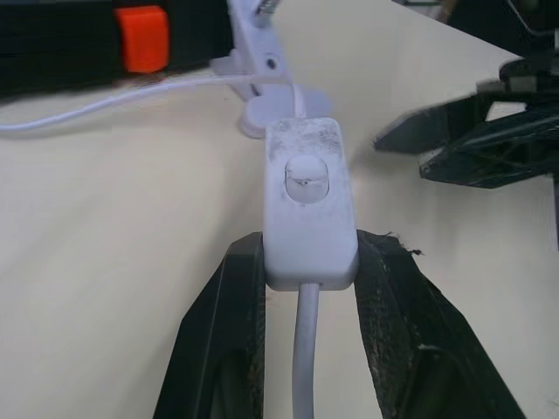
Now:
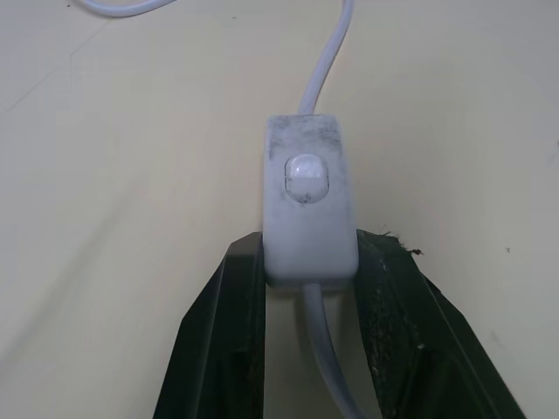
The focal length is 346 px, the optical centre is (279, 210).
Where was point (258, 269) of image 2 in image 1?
on the gripper
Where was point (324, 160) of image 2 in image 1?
moved
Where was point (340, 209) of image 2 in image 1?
moved
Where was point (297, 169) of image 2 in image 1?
moved
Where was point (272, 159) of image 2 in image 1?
moved
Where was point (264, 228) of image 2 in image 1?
moved
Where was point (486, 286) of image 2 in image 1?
out of view
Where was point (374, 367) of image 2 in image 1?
on the gripper
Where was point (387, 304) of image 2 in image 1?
on the gripper
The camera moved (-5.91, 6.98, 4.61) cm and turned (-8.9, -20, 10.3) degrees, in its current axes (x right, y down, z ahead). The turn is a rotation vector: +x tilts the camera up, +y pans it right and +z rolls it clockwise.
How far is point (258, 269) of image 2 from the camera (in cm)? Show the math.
In image 1: it moves with the camera, so can't triangulate
Depth ~ 7.4 cm
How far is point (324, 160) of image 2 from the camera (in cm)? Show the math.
In image 1: it moved, so can't triangulate
Depth ~ 9.4 cm
